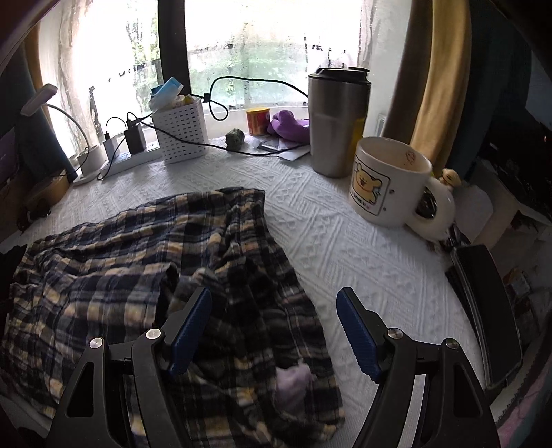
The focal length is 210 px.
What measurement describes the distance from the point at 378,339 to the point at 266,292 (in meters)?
0.10

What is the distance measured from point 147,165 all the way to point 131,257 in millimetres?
293

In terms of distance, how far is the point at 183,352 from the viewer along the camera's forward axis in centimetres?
7.0

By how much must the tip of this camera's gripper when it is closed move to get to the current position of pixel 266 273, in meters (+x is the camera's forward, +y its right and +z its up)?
(0.052, -0.006, 0.005)

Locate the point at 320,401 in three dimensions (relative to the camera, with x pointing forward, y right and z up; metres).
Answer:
(0.105, 0.031, -0.108)

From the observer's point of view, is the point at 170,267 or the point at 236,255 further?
the point at 236,255

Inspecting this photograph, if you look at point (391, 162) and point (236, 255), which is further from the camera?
point (391, 162)

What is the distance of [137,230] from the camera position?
0.22m

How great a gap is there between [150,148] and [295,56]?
16.29 inches

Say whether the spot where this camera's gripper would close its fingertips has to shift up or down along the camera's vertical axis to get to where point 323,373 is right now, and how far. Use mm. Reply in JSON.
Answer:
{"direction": "down", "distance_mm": 57}

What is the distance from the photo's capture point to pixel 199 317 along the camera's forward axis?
94 millimetres

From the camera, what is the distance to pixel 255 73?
1.331 feet

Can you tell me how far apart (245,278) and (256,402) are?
8.7 centimetres

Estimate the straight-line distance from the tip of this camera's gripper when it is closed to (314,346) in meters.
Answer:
0.05

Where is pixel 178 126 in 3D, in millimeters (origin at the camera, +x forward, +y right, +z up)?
(335, -177, 207)

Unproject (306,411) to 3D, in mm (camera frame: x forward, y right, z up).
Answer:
(100, 21, -112)

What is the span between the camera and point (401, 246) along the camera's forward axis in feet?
0.69

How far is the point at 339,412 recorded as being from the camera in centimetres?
10.2

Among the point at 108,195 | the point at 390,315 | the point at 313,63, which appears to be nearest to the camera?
the point at 390,315

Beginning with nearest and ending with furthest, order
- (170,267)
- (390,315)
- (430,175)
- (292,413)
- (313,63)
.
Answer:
(292,413), (170,267), (390,315), (430,175), (313,63)

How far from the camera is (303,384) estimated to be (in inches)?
4.18

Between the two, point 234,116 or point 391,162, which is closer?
point 391,162

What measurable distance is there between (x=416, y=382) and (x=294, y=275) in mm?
146

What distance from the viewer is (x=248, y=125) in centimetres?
44.8

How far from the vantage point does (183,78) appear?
0.37m

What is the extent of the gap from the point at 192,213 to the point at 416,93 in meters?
0.58

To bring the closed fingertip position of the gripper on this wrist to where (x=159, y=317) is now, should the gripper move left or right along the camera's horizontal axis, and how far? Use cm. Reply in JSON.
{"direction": "left", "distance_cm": 6.9}
